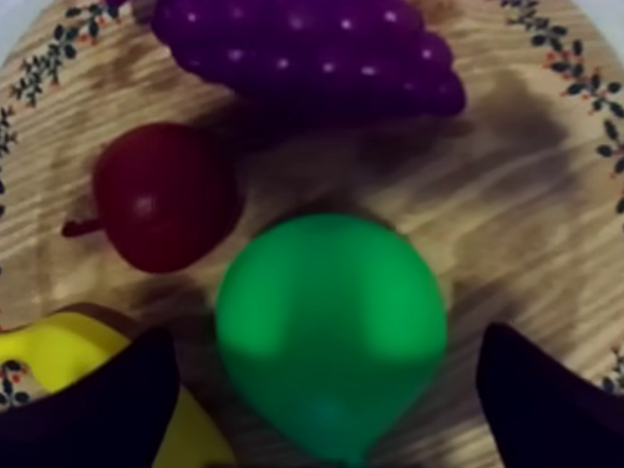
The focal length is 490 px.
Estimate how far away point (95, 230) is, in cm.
15.3
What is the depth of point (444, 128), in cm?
17.6
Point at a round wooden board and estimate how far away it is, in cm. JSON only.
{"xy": [536, 187], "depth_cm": 17.5}
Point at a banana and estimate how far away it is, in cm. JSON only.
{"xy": [51, 356], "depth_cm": 13.9}
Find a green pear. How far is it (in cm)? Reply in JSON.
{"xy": [331, 331], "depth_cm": 12.1}
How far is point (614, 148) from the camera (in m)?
0.175
